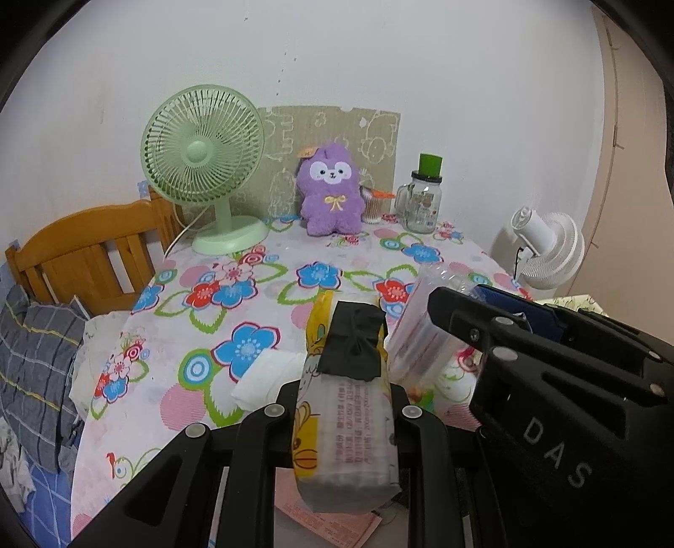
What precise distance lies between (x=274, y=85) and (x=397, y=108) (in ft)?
0.995

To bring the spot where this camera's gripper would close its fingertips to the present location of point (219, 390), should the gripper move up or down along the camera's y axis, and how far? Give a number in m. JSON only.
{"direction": "down", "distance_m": 0.066}

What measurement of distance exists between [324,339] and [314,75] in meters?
0.626

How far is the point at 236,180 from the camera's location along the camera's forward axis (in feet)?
1.255

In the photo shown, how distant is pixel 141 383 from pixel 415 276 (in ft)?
1.429

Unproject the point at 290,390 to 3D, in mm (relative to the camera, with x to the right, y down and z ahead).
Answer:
(-17, 34, 88)

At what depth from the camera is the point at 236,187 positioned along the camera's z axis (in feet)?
1.294

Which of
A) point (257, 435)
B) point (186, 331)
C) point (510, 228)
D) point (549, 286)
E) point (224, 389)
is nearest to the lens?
point (257, 435)

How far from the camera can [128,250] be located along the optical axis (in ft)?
1.772

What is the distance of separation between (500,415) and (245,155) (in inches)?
17.35

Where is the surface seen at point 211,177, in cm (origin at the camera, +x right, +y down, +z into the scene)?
(-20.4, -18.7, 34.7)

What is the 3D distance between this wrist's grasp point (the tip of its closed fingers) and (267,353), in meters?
0.151

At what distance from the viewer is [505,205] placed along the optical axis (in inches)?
28.80

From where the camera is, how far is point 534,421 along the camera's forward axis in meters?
0.036

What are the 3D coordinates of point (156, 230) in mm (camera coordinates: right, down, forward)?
(-487, -171, 550)

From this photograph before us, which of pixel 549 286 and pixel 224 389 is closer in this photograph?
pixel 224 389

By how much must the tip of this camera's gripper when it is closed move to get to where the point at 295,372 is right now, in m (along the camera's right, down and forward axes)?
(-0.038, 0.034, 0.089)

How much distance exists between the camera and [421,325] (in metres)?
0.135

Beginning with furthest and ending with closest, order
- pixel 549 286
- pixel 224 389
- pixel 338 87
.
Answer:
1. pixel 549 286
2. pixel 338 87
3. pixel 224 389

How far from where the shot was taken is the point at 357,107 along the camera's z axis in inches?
19.70

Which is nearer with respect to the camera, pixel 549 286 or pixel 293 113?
pixel 293 113

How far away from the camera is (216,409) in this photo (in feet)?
0.724

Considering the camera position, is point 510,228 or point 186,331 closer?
point 186,331

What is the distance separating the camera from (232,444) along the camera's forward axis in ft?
0.206

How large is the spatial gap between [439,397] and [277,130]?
60.6 cm

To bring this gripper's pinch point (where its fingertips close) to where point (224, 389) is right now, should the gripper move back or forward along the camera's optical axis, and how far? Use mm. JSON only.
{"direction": "forward", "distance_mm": 110}

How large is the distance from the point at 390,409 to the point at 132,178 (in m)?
0.752
